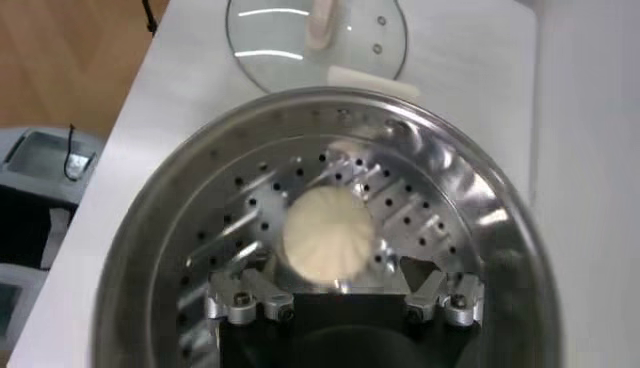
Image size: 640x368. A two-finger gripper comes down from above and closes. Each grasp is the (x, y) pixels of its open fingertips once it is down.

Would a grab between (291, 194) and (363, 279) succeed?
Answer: Yes

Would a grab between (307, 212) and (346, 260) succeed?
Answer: No

